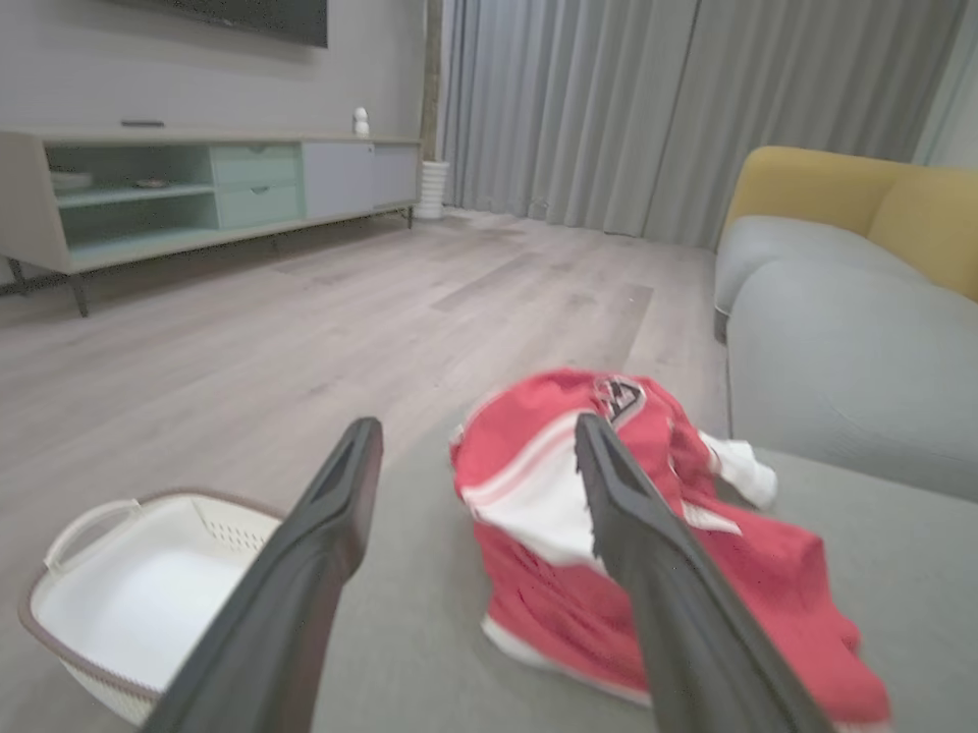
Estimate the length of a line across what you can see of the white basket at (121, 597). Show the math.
Physical span ~ 25.0 cm
Edges: (70, 672), (196, 490)
Span in pixels = sqrt((196 - 70)**2 + (672 - 490)**2) = 221 px
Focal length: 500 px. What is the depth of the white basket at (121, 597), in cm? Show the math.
Depth = focal length * physical span / span in pixels = 500 * 25.0 / 221 = 56.6 cm
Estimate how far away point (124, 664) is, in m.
0.51
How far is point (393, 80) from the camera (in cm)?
313.8
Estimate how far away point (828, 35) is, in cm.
281.9
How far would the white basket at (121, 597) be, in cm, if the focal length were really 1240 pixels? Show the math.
Depth = focal length * physical span / span in pixels = 1240 * 25.0 / 221 = 140.3 cm
